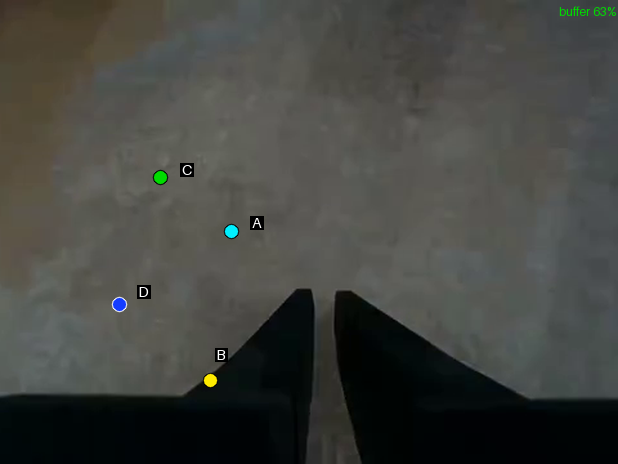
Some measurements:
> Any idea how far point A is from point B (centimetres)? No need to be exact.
Approx. 7 cm
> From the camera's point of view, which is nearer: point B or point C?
Point B
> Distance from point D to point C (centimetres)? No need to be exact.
Approx. 4 cm
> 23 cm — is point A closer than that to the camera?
Yep
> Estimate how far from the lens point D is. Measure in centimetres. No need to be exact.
Approx. 12 cm
